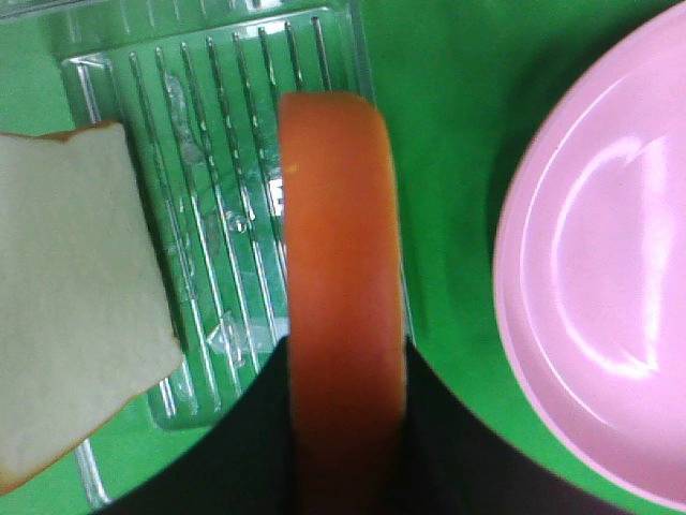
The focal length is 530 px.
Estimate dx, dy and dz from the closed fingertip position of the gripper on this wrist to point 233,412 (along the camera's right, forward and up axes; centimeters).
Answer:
(-1.7, -3.5, 0.3)

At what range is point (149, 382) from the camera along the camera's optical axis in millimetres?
211

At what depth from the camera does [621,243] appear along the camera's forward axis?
0.716ft

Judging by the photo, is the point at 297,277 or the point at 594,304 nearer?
the point at 297,277

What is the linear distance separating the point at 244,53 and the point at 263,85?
14 millimetres

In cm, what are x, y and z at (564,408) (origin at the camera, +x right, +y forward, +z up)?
(9.1, 21.8, -7.1)

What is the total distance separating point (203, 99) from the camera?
223 millimetres

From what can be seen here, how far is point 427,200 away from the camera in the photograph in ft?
0.739

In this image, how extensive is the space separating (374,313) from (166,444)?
0.220 metres

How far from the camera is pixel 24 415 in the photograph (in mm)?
152

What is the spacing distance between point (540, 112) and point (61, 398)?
7.95 inches

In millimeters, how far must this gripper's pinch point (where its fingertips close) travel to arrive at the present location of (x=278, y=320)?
120

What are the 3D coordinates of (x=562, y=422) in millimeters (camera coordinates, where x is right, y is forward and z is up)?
(89, 214, -75)

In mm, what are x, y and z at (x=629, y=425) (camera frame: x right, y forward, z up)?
(123, 227, -81)

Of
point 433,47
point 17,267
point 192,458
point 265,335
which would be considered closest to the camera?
point 192,458

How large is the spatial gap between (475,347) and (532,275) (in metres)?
0.043

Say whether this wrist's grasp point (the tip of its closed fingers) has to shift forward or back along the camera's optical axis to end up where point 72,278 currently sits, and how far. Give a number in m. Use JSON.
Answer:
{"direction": "forward", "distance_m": 0.058}

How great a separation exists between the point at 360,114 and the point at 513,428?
0.211 meters

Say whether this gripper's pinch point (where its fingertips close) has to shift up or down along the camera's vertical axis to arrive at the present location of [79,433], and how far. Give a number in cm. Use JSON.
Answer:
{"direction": "down", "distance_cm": 3.3}

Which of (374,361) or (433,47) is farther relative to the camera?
(433,47)

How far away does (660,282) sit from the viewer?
22.2 cm

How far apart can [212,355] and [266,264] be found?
0.051 meters

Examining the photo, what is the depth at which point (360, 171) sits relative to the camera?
7.5 centimetres

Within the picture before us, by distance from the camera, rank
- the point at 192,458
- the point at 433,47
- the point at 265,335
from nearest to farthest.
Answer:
1. the point at 192,458
2. the point at 433,47
3. the point at 265,335

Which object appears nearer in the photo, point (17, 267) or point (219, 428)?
point (219, 428)

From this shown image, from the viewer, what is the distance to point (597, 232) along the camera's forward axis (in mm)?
217

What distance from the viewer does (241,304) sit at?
9.36 inches
